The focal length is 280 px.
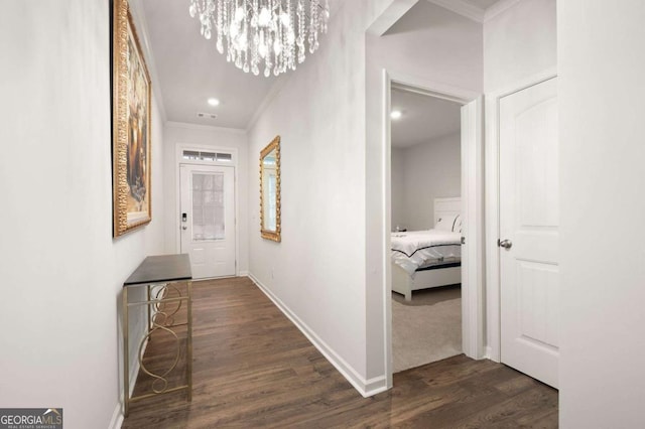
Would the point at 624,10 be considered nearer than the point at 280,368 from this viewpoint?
Yes

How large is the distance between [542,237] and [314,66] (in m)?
2.28

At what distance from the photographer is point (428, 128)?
5.86m

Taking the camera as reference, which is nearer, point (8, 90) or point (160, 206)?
point (8, 90)

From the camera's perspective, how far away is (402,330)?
283 cm

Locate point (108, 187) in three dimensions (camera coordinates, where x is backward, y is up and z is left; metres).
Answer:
(-1.44, 0.14, 1.10)

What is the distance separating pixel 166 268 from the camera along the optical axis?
2135mm

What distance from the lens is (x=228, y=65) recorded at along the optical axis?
306 centimetres

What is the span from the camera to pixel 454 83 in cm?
216

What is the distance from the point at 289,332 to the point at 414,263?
1956 millimetres

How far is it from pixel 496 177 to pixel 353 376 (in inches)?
72.1

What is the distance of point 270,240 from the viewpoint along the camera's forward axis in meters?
3.96

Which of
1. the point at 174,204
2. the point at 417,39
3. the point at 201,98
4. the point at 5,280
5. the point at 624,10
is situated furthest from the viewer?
the point at 174,204

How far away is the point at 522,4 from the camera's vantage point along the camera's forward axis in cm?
201

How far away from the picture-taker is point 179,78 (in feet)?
10.9

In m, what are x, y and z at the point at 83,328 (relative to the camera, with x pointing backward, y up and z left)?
(-1.08, -0.44, 0.92)

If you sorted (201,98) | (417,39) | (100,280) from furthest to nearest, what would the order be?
(201,98), (417,39), (100,280)

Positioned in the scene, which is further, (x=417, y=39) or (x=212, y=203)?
(x=212, y=203)

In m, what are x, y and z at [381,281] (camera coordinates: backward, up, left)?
(-1.91, -0.45, -0.40)

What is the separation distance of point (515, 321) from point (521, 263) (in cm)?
44

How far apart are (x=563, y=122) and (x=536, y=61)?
140 centimetres

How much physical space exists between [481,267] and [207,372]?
89.4 inches

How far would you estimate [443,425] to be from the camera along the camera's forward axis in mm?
1556
